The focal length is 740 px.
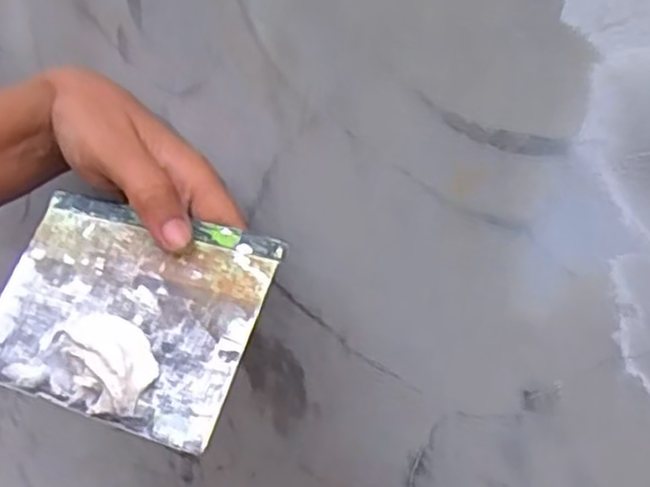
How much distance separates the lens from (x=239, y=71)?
1.016 ft

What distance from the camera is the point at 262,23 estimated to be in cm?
28.8

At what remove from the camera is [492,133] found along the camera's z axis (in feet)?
0.80

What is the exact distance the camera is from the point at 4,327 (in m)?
0.31

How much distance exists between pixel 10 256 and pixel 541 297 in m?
0.46

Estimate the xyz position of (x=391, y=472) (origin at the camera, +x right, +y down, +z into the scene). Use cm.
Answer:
(3.3, 11.3, 36.7)

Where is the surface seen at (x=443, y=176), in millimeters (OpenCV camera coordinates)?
(42, -24, 265)

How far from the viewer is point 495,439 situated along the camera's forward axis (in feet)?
1.01

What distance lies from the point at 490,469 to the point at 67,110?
9.55 inches

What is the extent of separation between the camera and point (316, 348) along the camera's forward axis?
1.182 feet

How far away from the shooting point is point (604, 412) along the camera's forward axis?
0.869 feet

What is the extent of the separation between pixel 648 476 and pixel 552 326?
63 mm

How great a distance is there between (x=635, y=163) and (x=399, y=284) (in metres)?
0.11

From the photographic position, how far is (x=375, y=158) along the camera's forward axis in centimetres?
28.2

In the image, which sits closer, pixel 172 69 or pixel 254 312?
pixel 254 312

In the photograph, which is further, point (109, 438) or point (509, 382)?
point (109, 438)

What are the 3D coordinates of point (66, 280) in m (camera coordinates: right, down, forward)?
(-0.112, 0.016, 0.317)

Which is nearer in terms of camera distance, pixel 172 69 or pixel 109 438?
pixel 172 69

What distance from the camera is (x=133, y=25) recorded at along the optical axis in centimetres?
34.2

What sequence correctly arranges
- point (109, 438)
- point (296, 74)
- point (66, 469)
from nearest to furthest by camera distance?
point (296, 74), point (109, 438), point (66, 469)

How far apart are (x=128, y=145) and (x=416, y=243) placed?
126 mm

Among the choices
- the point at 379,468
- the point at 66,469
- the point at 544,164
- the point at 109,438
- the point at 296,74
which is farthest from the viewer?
the point at 66,469

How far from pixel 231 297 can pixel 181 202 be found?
46mm
